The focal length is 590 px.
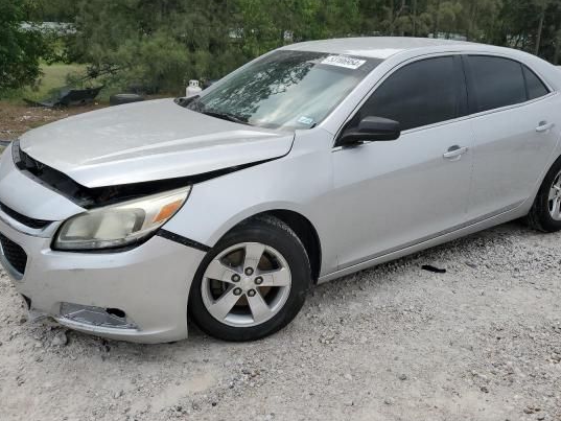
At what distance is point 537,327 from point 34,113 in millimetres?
9479

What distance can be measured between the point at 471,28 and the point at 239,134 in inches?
663

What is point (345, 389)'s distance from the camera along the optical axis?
2.83m

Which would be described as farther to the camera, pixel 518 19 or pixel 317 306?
pixel 518 19

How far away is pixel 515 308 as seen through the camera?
361 cm

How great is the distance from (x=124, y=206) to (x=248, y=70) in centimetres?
196

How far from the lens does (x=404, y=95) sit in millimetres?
3676

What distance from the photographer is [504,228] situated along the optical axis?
16.2 ft

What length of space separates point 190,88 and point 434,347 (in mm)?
4444

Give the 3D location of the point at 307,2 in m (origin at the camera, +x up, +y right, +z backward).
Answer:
(4.39, 0.57, -12.26)

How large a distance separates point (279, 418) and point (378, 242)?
134 cm

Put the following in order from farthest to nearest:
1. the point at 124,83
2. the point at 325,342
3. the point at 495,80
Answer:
the point at 124,83, the point at 495,80, the point at 325,342

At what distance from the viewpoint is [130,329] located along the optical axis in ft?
9.32

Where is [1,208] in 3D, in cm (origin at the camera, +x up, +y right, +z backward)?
(1, -144, -307)

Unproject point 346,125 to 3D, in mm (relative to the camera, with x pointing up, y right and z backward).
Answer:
(486, 378, -3353)

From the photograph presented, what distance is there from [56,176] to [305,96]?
59.5 inches

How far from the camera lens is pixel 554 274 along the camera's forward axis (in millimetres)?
4099

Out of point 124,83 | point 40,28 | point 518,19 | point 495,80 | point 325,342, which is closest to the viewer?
point 325,342

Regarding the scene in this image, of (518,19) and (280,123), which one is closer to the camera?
(280,123)

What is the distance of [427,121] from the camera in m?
3.74

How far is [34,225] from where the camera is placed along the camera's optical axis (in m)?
2.81

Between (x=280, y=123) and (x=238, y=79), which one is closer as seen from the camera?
(x=280, y=123)

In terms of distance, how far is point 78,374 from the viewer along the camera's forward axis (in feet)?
9.55
